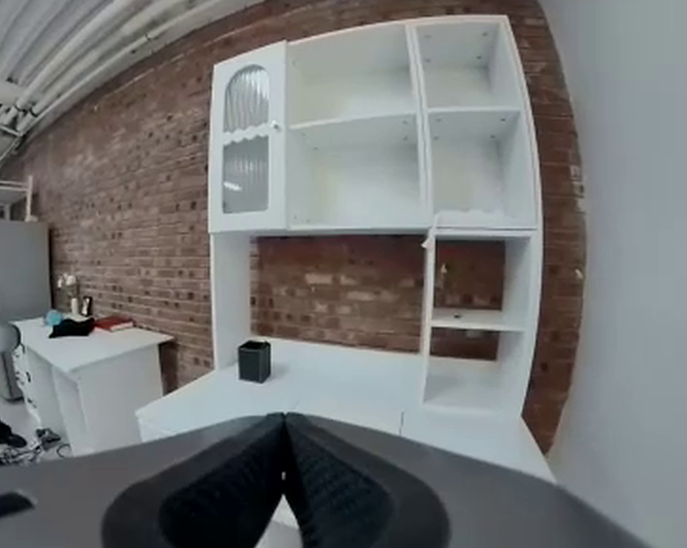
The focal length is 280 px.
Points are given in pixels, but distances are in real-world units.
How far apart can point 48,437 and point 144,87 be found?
234.6 centimetres

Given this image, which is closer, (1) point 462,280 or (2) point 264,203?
(2) point 264,203

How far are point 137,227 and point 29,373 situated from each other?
1.183m

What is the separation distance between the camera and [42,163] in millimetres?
1764

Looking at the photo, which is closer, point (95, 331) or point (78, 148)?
point (95, 331)

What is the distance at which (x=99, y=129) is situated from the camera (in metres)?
1.494

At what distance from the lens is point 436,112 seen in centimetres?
73.8

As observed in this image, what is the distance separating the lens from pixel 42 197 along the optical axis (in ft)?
5.796

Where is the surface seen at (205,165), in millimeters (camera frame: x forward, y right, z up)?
(1281, -679, 558)

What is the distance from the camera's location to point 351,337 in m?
1.156

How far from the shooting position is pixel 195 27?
1.246 meters

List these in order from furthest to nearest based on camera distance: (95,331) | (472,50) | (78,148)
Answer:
(78,148) → (95,331) → (472,50)

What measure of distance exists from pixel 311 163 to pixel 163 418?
978 mm

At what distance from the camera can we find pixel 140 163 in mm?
1393

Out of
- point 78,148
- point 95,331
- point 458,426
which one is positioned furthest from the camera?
point 78,148

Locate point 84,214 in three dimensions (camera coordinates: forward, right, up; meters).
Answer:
(1.572, -1.895, 0.460)

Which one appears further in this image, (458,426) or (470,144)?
(470,144)

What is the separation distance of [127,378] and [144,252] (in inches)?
29.16

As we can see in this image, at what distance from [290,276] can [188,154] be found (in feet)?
2.888

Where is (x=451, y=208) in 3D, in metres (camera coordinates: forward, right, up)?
(0.983, 0.377, 0.223)

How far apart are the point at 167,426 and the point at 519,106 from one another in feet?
4.126

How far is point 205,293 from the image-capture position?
132.5 cm

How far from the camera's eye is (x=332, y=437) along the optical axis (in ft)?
0.300
